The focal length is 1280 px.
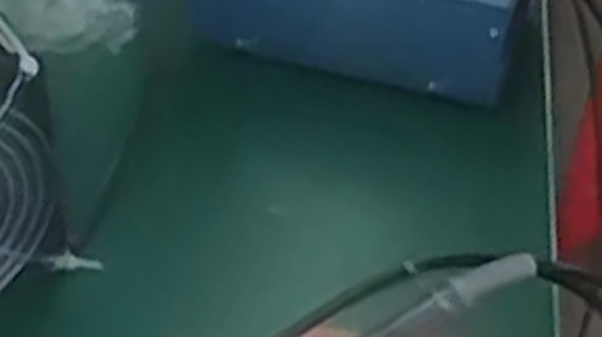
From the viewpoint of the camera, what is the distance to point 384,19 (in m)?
0.66

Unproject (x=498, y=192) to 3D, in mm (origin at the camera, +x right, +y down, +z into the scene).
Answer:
(105, 13, 678)

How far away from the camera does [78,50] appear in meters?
0.71

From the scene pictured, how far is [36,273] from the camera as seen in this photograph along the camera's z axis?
55.9cm

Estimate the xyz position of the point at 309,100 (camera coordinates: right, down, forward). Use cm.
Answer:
(0.5, -3.7, 69.3)

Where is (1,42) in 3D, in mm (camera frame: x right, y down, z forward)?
(-120, -51, 512)

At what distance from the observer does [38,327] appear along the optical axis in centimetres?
56.0

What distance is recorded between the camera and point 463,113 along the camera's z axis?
2.195ft

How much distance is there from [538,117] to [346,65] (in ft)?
0.34

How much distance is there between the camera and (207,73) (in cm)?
70.1

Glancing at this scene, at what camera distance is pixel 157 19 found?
69.9cm

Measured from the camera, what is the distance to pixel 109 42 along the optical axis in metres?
0.71

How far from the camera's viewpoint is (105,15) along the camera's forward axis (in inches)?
27.92

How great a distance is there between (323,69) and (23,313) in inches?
8.54
